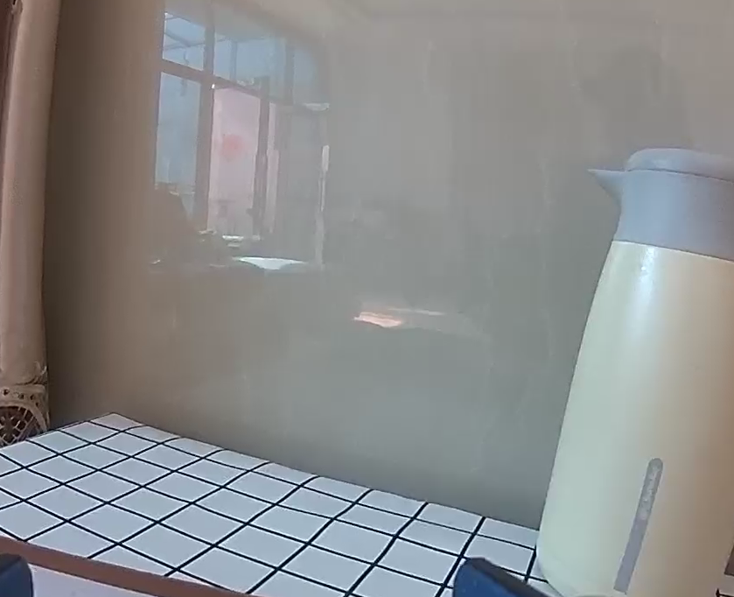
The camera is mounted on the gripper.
Query: Can you tell if the cream thermos jug seen at (677, 392) is more than 0.5 m away from the camera?
Result: No
Query: Can you tell if the spot at pixel (404, 141) is more than 0.22 m away from the camera?
Result: Yes
Query: Can you tell if the spot at pixel (108, 66) is more than 0.47 m away from the camera?
Result: Yes
